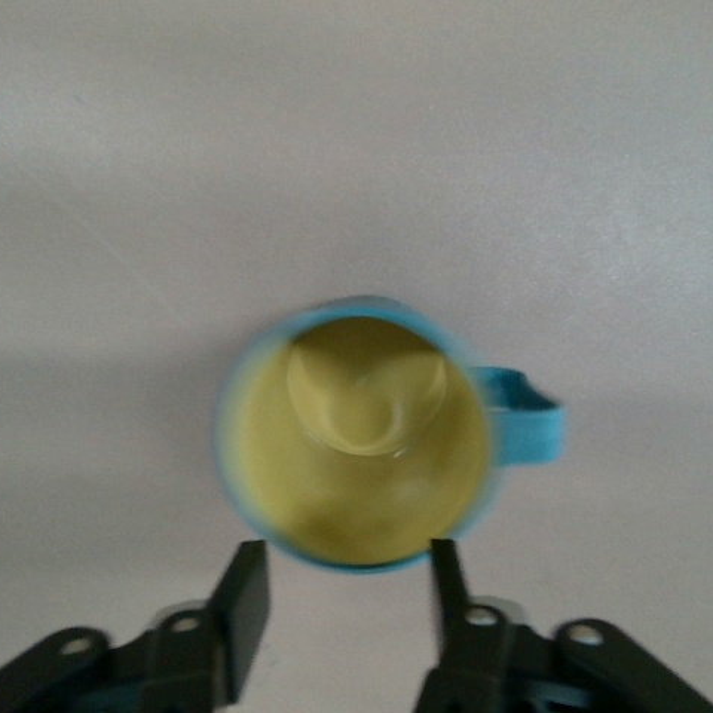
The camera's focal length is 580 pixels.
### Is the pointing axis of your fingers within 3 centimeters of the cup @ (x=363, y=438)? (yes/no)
Yes.

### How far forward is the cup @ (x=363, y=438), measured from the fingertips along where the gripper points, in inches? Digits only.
3.4

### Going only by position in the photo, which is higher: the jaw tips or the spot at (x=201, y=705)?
The jaw tips.

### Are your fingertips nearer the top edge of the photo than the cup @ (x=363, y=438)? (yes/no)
No.

